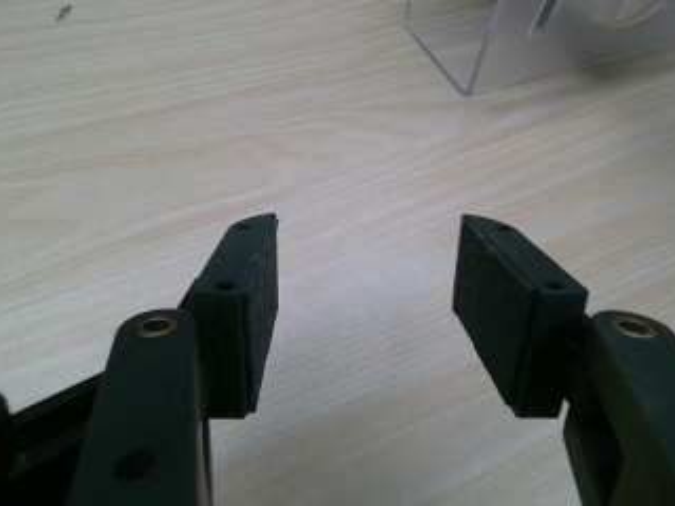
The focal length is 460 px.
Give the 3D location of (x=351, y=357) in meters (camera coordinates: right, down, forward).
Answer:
(0.004, 0.034, 0.147)

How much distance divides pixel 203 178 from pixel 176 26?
0.366 ft

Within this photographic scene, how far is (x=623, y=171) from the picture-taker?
202 millimetres

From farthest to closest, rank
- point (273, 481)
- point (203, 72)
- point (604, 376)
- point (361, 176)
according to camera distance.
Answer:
point (203, 72) > point (361, 176) > point (273, 481) > point (604, 376)

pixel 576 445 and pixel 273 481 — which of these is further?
pixel 273 481

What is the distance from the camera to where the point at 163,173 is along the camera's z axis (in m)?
0.184

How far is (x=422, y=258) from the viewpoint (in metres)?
0.170

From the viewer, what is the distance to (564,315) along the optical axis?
3.02 inches

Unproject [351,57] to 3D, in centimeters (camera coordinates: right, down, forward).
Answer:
(0.7, -10.1, 23.5)

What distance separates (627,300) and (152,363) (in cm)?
16.6

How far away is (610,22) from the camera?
0.708 ft

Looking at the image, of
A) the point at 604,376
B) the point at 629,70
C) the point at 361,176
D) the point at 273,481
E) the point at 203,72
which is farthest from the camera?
the point at 629,70

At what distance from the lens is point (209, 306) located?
7.6cm

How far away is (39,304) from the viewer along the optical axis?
0.150 meters

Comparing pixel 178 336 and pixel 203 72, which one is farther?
pixel 203 72

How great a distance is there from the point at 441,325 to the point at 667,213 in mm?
116

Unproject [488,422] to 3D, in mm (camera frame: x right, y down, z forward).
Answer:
(46, 52, 138)

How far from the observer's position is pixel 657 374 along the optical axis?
0.061m

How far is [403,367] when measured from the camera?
0.146m

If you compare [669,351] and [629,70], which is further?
[629,70]

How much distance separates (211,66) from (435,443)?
19.6 centimetres

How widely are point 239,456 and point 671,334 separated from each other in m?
0.109

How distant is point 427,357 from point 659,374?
0.295 feet
